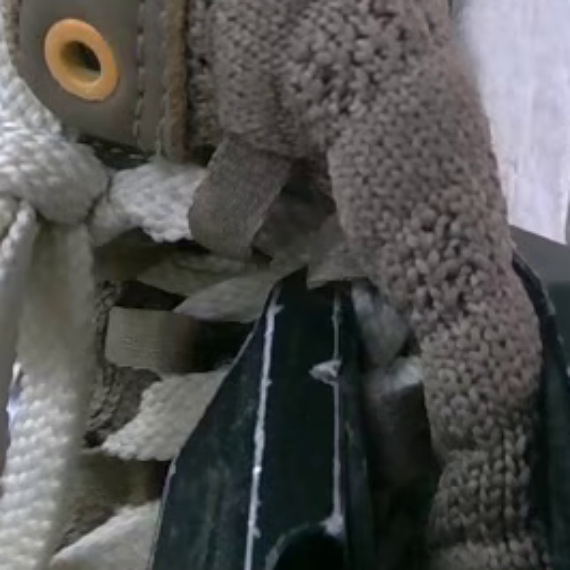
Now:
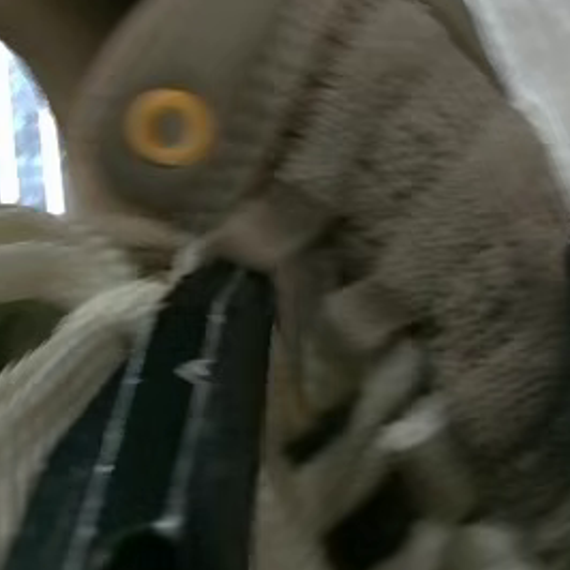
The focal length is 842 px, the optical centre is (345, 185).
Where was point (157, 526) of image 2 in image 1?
on the gripper
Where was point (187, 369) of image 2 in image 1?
on the gripper
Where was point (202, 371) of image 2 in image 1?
on the gripper
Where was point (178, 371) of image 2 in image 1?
on the gripper
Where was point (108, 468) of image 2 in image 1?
on the gripper
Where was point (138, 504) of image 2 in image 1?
on the gripper
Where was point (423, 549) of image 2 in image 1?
out of view
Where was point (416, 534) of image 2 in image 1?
out of view
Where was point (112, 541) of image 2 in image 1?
on the gripper
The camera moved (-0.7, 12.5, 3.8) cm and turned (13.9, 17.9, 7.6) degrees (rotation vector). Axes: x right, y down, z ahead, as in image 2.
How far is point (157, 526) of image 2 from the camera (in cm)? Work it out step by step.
Match in image 1: it moves with the camera, so can't triangulate
Depth by eye ~ 6.1 cm
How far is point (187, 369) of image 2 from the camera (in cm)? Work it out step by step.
Match in image 1: it moves with the camera, so can't triangulate
Depth by eye ~ 7.4 cm
